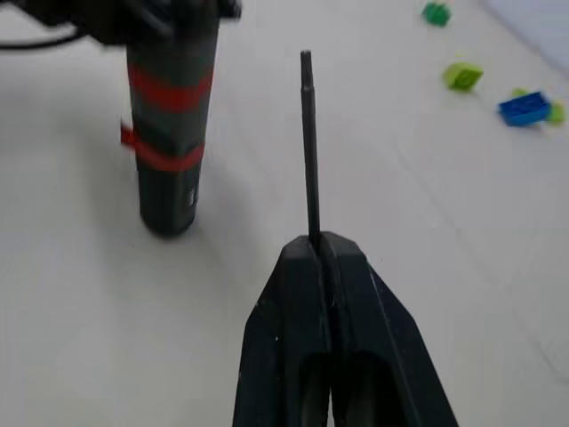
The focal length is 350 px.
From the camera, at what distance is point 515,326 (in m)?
0.263

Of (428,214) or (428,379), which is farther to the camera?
(428,214)

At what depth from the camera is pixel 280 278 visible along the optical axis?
0.073 meters

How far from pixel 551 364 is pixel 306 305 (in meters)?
0.285

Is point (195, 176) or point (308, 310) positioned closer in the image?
point (308, 310)

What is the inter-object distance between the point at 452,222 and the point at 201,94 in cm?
25.1

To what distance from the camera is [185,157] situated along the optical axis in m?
0.172

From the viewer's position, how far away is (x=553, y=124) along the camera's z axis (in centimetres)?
45.6

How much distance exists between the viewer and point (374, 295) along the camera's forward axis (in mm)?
66

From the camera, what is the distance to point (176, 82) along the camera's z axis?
5.40 inches

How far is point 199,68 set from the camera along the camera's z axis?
13.7 centimetres

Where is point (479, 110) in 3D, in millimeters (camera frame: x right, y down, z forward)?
(250, -136, 433)

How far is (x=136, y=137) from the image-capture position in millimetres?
168

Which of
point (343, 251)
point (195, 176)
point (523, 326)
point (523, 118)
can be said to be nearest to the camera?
point (343, 251)

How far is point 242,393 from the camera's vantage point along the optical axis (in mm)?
55

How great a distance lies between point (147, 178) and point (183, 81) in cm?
6.7

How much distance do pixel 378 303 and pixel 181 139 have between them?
128 mm

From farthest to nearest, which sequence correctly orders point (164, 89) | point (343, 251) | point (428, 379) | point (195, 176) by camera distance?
point (195, 176), point (164, 89), point (343, 251), point (428, 379)

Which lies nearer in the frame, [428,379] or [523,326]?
[428,379]

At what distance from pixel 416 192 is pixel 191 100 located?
23.7cm

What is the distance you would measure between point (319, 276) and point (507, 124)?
1.530 feet

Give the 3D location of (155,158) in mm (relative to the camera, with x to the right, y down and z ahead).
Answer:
(-62, -29, 171)

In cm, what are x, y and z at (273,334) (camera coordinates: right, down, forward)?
(-0.1, 2.1, 6.2)
